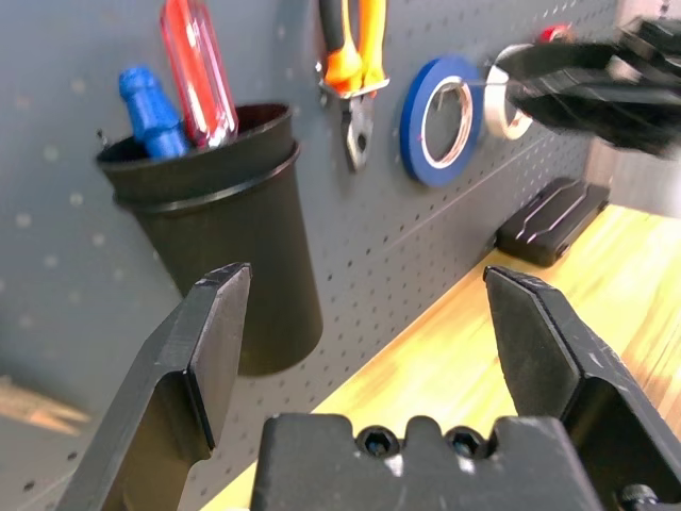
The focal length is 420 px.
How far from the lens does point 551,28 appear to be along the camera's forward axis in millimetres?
497

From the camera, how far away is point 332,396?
426mm

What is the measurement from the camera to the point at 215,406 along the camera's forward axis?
93 millimetres

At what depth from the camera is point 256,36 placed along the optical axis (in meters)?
0.25

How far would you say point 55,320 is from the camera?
0.23m

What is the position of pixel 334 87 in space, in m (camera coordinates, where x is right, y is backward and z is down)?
(-0.003, -0.274, -0.110)

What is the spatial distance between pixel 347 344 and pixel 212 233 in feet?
0.92

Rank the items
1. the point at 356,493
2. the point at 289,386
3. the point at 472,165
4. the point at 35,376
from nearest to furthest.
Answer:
the point at 356,493 → the point at 35,376 → the point at 289,386 → the point at 472,165

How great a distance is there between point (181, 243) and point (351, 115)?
15.9 centimetres

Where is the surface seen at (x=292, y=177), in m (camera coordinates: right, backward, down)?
(-0.020, -0.179, -0.034)

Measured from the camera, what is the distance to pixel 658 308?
461mm

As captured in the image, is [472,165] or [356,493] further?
[472,165]

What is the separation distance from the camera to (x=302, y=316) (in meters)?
0.21

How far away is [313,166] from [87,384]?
0.21m

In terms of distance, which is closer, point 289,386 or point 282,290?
point 282,290

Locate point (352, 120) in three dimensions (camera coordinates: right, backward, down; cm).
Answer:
(0.9, -28.0, -9.0)

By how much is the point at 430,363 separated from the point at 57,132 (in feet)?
1.24

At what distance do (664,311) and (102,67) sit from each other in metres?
0.56

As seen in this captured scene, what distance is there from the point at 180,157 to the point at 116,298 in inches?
5.46

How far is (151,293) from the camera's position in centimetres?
26.0

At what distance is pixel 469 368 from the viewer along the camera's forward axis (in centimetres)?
42.9

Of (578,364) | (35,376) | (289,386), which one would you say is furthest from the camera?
(289,386)

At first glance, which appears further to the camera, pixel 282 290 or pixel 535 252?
pixel 535 252
